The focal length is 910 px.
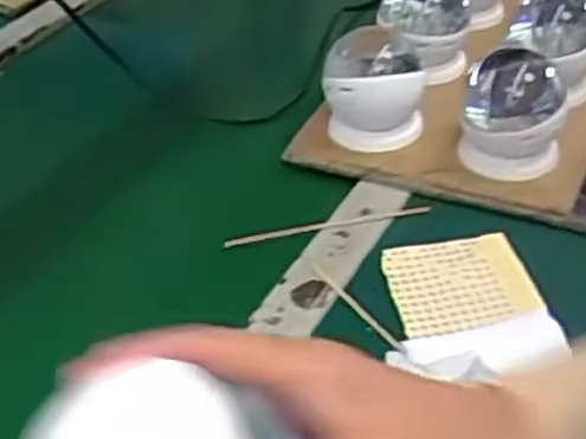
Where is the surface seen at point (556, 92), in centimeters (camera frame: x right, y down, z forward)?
(18.3, -8.8, 62.5)

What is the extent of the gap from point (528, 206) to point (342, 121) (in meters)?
0.156

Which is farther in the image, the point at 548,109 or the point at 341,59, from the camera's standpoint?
the point at 341,59

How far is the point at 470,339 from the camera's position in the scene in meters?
0.546

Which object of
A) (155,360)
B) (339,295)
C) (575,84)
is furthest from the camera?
(575,84)

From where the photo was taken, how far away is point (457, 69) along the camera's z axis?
0.790 m

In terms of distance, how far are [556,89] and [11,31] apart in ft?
1.931

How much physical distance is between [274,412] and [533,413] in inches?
3.53

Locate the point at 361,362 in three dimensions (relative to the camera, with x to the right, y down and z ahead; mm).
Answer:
(22, 46, 291)

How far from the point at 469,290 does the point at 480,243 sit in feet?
0.162

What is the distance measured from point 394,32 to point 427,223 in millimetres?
174

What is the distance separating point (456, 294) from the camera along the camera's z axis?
0.585m

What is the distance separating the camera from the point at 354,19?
3.240 feet

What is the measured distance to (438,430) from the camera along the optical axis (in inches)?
11.03

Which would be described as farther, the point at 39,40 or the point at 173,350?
the point at 39,40

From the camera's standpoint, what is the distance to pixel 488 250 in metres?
0.615

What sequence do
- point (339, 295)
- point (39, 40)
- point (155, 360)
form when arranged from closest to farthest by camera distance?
point (155, 360)
point (339, 295)
point (39, 40)

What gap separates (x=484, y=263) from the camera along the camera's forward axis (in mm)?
607

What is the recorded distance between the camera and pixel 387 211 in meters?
0.662

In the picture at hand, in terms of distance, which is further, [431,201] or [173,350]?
[431,201]

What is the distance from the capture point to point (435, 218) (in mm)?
647

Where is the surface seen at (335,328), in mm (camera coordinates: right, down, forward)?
(27, 68, 566)

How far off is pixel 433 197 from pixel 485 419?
0.391 metres
